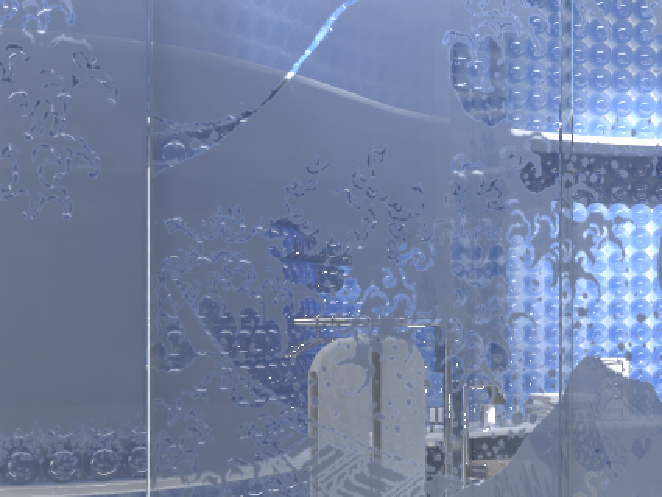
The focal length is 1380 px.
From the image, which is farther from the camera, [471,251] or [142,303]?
[471,251]

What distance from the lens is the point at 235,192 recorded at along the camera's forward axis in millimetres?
3220

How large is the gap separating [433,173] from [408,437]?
65 cm

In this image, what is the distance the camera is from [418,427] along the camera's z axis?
3.35 meters

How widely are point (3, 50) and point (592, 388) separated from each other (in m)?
1.64

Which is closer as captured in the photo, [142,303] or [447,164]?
[142,303]

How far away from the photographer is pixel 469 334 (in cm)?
342

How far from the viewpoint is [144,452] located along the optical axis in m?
3.14

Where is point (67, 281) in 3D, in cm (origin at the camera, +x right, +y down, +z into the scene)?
(-58, 7, 310)

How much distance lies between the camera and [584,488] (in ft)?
11.4

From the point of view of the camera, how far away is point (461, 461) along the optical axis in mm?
3391

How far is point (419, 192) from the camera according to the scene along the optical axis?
339 centimetres

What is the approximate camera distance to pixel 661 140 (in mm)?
3612

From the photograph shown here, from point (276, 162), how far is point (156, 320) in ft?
1.52

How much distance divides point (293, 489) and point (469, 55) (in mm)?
1153

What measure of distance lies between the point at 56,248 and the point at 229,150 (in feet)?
1.47

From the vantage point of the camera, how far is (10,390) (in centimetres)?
305

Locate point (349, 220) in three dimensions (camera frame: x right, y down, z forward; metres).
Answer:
(0.05, -0.07, 3.32)

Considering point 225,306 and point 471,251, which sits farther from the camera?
point 471,251

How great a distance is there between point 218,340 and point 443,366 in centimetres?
57

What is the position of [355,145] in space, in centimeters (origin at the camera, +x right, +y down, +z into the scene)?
(6, -25, 333)
